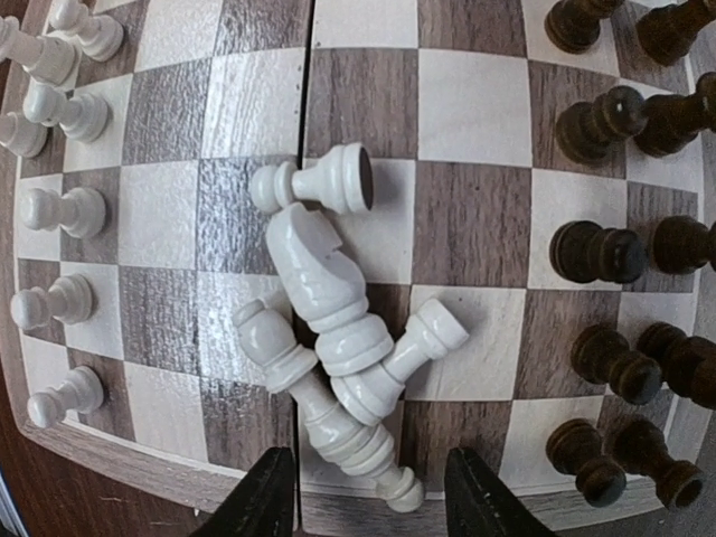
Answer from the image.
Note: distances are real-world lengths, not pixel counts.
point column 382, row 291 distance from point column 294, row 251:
26 mm
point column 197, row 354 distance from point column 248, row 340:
29 mm
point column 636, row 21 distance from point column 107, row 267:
183 mm
